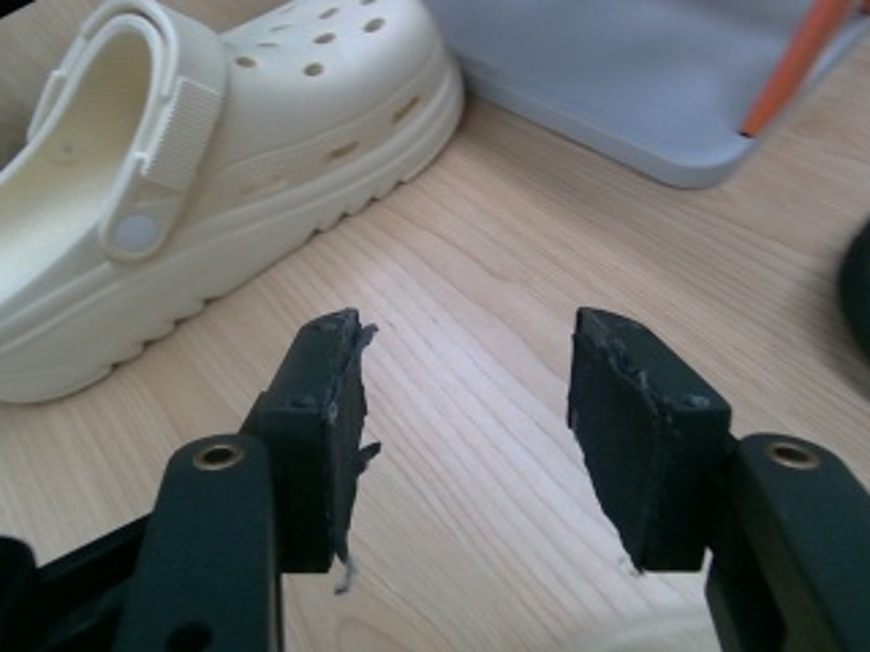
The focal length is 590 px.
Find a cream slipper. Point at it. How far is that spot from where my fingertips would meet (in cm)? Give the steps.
Where the fingertips would meet: pixel (466, 359), depth ≈ 11.2 cm
Cream slipper: pixel (216, 142), depth ≈ 21.9 cm
Ahead = object depth - fingertip depth = 21.9 - 11.2 = 10.7 cm
Right of the fingertips ≈ -8.5 cm
Down from the fingertips ≈ -7.4 cm
Total distance = sqrt(ahead^2 + right^2 + down^2) = sqrt(10.7^2 + (-8.5)^2 + (-7.4)^2) = 15.5 cm
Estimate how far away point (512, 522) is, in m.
0.19
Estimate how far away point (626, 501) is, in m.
0.08
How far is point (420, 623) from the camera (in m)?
0.18
